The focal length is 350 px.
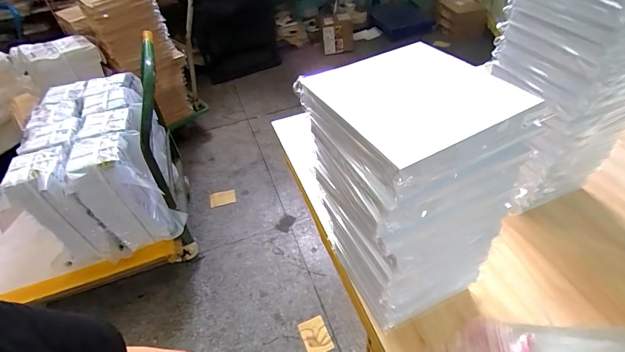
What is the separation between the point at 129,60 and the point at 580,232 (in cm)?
192.3

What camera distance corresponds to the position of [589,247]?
1.832 feet

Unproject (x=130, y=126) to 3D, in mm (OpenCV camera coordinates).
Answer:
(-641, -173, 1222)

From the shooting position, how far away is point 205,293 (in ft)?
4.693

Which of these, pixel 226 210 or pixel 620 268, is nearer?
pixel 620 268

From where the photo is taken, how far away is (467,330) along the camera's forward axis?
0.480 m

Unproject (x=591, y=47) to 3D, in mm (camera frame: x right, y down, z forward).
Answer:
(329, -152, 410)

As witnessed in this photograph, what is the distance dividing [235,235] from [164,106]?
894 millimetres

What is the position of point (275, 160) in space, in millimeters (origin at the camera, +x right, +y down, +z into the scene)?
(-208, -86, 1948)

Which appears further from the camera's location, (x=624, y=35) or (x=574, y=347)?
(x=574, y=347)

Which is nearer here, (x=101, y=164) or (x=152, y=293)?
(x=101, y=164)

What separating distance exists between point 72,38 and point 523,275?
77.50 inches

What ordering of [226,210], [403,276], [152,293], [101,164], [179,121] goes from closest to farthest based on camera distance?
1. [403,276]
2. [101,164]
3. [152,293]
4. [226,210]
5. [179,121]

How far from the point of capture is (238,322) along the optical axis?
52.92 inches

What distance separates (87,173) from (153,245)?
1.286ft

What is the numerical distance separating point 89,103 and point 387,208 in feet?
4.645

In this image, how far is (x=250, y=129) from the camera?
226.0 cm

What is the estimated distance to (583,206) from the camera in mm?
611

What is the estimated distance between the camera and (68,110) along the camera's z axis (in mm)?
1295

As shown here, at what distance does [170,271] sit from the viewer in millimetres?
1500

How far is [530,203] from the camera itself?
58.6 centimetres

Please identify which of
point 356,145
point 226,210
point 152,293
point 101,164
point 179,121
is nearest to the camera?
point 356,145

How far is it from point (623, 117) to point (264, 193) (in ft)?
4.929
